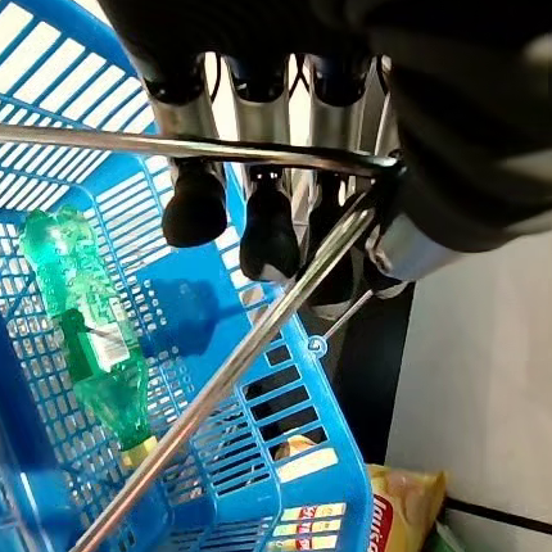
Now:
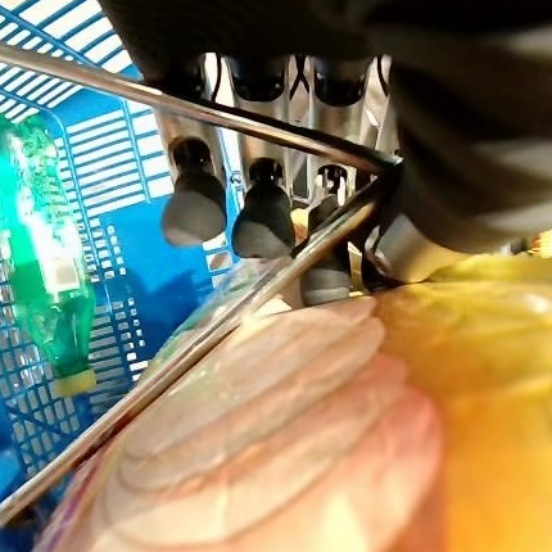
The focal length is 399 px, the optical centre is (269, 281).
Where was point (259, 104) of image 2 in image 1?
on the gripper
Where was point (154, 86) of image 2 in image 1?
moved
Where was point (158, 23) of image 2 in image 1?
on the gripper
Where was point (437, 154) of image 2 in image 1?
on the gripper
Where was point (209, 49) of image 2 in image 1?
on the gripper
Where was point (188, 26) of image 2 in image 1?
on the gripper
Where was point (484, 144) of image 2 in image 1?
on the gripper
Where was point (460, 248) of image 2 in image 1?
on the gripper
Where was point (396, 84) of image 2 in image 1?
on the gripper
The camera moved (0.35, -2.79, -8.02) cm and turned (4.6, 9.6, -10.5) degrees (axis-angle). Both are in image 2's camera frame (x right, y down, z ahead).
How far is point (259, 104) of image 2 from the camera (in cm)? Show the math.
Same point in image 1: it moves with the camera, so can't triangulate
Estimated depth: about 10.6 cm
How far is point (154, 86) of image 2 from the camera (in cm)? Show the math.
Same point in image 1: it moved, so can't triangulate
Estimated depth: about 9.3 cm
